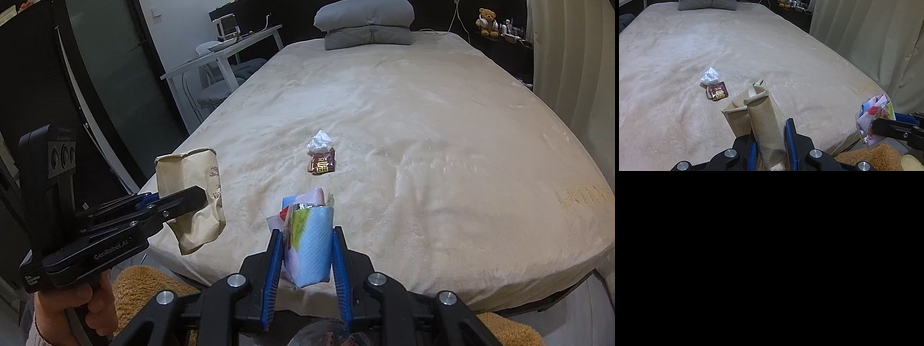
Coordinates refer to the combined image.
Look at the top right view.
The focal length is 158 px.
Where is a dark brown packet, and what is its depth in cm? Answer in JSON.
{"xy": [717, 93], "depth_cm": 43.3}
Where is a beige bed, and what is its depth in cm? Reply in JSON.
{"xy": [658, 69], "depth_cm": 45.2}
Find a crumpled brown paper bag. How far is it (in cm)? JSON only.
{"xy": [761, 119], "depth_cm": 8.8}
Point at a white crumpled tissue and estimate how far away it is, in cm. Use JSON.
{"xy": [709, 76], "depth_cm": 45.4}
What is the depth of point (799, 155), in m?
0.079
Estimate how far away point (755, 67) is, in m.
0.601
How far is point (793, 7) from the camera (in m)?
2.047
